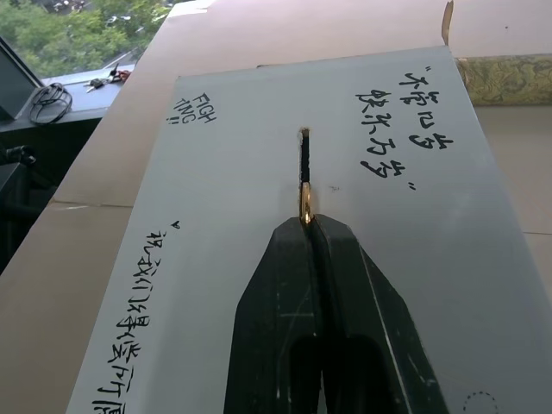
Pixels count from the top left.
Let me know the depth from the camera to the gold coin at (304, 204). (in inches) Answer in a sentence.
Looking through the camera, the gold coin at (304, 204) is about 4.2 in away.
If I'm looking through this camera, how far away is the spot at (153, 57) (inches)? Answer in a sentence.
The distance between the lens and the spot at (153, 57) is 20.4 in.
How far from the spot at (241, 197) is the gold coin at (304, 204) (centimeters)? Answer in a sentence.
The gold coin at (304, 204) and the spot at (241, 197) are 2.5 cm apart.
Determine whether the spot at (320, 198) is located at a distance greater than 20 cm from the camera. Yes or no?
no
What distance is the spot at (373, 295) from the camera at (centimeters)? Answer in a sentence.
The range from the camera to the spot at (373, 295) is 6.4 cm.
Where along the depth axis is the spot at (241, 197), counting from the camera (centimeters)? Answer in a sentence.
The distance from the camera to the spot at (241, 197) is 12.1 cm.
